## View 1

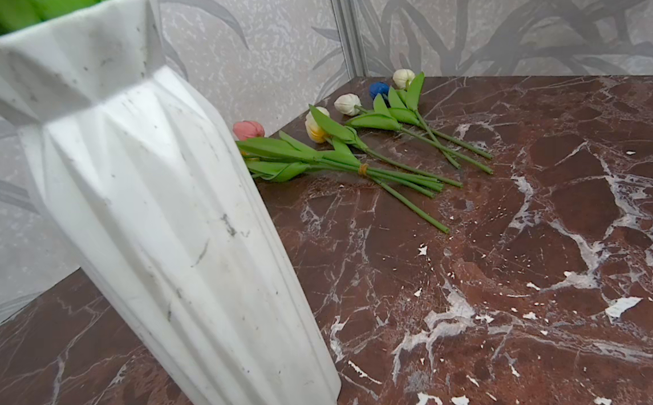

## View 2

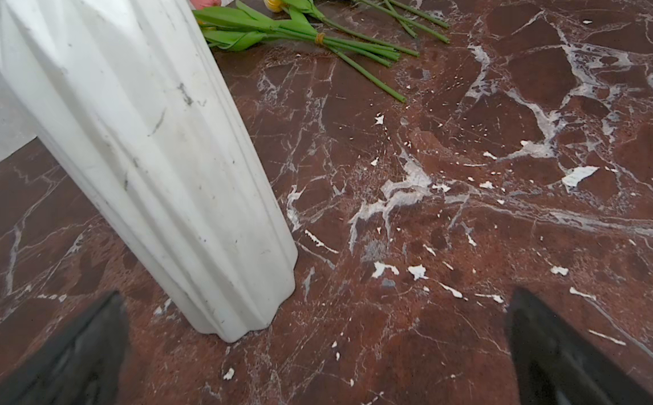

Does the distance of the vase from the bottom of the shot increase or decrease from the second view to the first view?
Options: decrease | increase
decrease
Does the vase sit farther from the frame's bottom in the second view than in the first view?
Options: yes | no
yes
